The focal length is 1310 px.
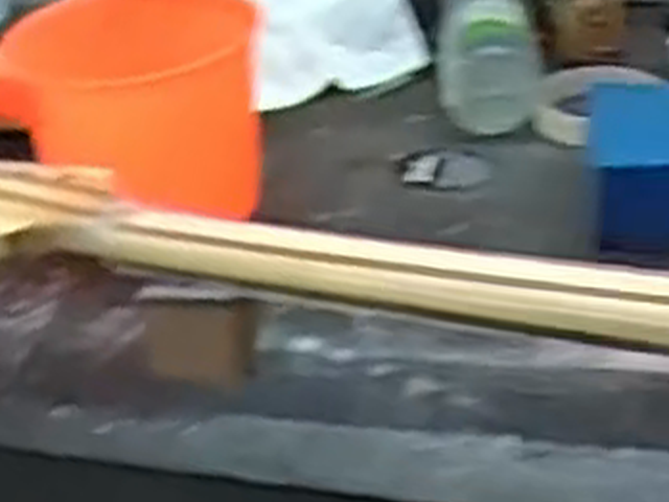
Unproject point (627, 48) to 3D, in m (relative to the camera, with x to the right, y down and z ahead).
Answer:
(0.211, -0.146, 0.960)

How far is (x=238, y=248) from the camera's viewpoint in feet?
2.156

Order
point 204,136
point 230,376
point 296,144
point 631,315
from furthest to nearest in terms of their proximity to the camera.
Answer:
point 296,144 → point 204,136 → point 230,376 → point 631,315

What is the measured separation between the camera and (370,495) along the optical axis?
2.016 ft

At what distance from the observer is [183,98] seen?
0.748m

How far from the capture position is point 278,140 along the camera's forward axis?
0.885 m

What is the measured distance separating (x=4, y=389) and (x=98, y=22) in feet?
0.902

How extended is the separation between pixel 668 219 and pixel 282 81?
35.2cm

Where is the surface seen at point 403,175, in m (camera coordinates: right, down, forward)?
(0.045, -0.049, 0.860)

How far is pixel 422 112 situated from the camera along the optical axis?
92.3cm

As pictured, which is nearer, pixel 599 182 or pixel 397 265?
pixel 397 265

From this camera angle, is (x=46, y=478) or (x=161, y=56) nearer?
(x=46, y=478)

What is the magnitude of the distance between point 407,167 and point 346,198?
0.045 m

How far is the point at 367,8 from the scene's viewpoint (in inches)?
38.40

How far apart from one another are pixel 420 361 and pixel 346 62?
36.5 centimetres

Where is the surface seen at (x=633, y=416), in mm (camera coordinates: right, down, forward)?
(142, 79, 635)

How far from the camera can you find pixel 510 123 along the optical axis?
2.918 feet

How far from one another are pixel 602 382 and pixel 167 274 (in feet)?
0.738

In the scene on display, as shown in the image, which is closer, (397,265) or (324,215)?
(397,265)

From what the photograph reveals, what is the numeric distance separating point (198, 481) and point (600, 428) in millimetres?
198

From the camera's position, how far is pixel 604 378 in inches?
26.23

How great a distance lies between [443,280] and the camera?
25.08 inches

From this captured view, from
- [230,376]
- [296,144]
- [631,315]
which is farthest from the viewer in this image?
[296,144]
